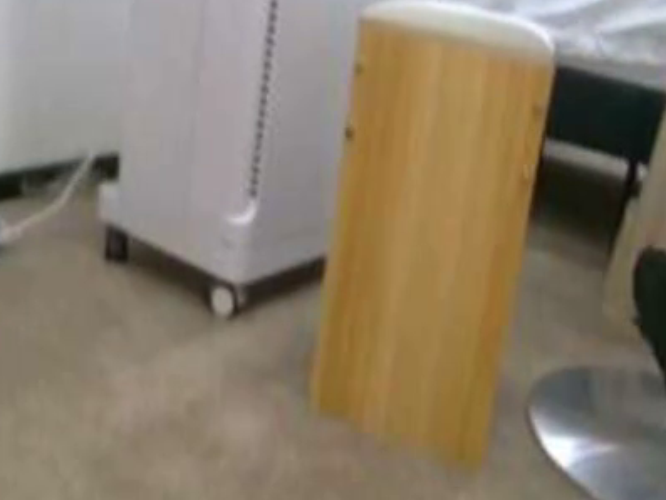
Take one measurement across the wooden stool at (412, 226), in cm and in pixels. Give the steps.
Real size ≈ 22.7 cm
Endpoints: (338, 214), (525, 245)
Apparent size = sqrt((525 - 338)^2 + (245 - 214)^2) = 190 px
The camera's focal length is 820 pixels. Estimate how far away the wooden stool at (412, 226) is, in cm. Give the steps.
Distance from the camera = focal length * real size / apparent size = 820 * 22.7 / 190 = 98.0 cm
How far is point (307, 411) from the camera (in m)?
1.137
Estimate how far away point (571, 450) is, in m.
1.114
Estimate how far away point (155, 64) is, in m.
1.350
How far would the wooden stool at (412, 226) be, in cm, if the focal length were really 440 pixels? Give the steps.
Distance from the camera = focal length * real size / apparent size = 440 * 22.7 / 190 = 52.6 cm
